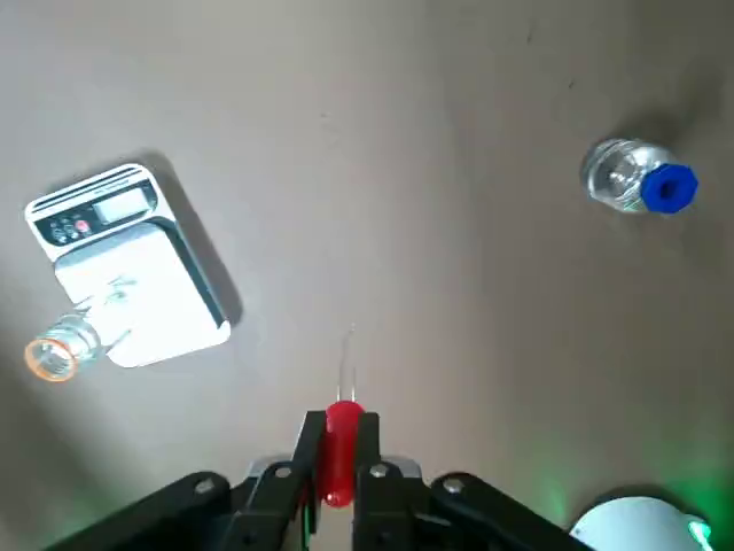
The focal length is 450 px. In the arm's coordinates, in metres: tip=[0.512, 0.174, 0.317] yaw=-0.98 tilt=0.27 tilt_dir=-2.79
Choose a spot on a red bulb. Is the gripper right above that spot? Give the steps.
Red bulb: at (342, 413)
Going straight down, the gripper lands at: (380, 218)
Error right in the picture ≈ 0.000 m
Error up in the picture ≈ 0.012 m (as if seen from straight overhead; perspective puts the point's pixel below the landing spot)
Picture right, in the arm's axes = (cos(yaw), sin(yaw)) = (cos(-0.98), sin(-0.98)) = (0.557, -0.830)
Picture up, in the arm's axes = (-sin(yaw), cos(yaw)) = (0.830, 0.557)
Move = error right × picture right + error up × picture up = 0.000 × (0.557, -0.830) + 0.012 × (0.830, 0.557) = (0.010, 0.007) m
Goal = tip + move = (0.512, 0.174) + (0.010, 0.007) = (0.522, 0.181) m
Distance to move = √(0.010² + 0.007²) = 0.012 m
Lined up (within 0.02 m)? 0.012 < 0.02, so yes
